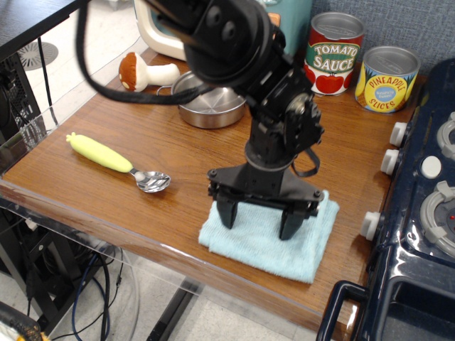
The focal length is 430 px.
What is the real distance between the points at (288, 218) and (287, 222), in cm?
0.7
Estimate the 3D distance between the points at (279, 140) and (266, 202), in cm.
9.6
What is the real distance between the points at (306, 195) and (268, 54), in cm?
18.4
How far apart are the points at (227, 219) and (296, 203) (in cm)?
6.9
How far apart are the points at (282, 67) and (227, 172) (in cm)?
14.9
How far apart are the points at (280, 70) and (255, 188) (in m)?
0.14
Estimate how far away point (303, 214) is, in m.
0.37
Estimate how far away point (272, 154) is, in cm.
31.6
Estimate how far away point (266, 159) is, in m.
0.33
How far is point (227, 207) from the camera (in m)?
0.39
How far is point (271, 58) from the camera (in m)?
0.23
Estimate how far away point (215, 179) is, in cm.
37.5
